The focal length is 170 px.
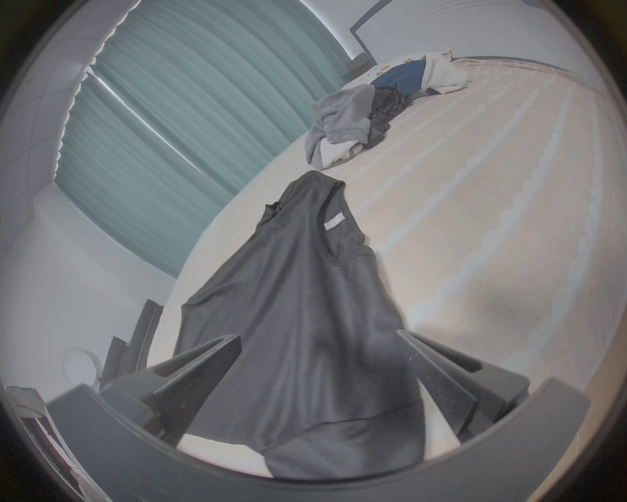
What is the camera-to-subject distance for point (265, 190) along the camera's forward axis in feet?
2.154

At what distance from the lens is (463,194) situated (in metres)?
0.134

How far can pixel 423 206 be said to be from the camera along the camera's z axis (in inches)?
6.34

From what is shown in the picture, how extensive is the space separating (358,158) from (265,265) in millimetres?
278

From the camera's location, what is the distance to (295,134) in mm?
1320

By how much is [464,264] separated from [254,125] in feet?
5.446

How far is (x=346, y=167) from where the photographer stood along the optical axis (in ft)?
1.059

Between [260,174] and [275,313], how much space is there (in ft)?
3.781

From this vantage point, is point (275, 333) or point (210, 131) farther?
point (210, 131)

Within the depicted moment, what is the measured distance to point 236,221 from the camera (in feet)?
2.139

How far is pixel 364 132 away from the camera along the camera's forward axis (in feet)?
0.938

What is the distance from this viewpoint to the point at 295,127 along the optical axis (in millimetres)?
1278

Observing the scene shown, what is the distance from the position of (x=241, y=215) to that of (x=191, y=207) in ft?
4.446

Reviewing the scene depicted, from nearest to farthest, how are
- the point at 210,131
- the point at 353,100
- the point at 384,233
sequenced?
the point at 384,233
the point at 353,100
the point at 210,131

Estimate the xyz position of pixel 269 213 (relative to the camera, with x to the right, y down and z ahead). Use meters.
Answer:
(-0.098, -0.085, 0.374)

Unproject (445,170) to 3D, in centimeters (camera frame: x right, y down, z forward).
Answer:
(16.5, -10.0, 16.4)

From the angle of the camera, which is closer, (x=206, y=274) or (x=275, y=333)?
(x=275, y=333)

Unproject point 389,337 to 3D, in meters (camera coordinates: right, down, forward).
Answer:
(0.058, 0.065, 0.112)

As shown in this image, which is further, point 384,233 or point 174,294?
point 174,294

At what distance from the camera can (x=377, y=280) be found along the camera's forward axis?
5.85 inches

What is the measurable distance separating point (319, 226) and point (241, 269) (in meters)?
0.199

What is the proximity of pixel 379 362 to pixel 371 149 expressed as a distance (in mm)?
361

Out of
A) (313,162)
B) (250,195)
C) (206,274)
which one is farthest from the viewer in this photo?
(250,195)
